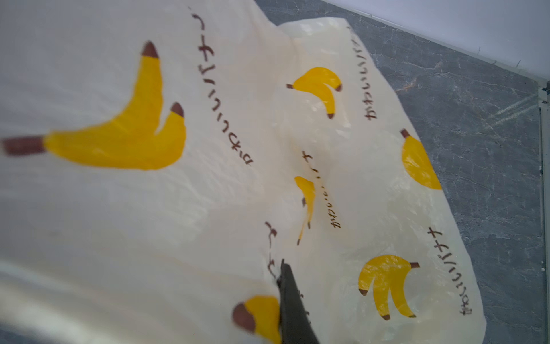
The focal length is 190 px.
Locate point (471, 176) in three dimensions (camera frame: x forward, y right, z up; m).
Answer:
(0.297, 0.299, -0.015)

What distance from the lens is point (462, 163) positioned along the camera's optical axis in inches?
11.89

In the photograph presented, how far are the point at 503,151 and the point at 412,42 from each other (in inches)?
9.17

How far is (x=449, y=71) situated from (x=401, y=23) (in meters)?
0.127

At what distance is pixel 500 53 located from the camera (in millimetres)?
372

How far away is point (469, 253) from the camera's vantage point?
265 mm

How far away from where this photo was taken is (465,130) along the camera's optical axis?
0.320m

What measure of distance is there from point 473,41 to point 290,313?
55.5 cm

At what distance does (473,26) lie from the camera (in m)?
0.354

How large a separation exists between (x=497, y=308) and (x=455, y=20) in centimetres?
44.1

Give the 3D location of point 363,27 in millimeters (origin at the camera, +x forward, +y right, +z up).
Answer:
(371, 165, 250)

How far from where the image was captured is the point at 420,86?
0.339 meters

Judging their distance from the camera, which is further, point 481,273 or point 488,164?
point 488,164

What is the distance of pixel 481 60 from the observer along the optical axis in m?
0.366

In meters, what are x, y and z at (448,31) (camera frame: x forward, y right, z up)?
(0.373, 0.330, 0.243)

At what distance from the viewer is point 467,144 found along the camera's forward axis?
31.2cm

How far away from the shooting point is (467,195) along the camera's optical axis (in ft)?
0.944

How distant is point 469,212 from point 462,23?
32.7 centimetres

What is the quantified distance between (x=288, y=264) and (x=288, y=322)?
28 mm
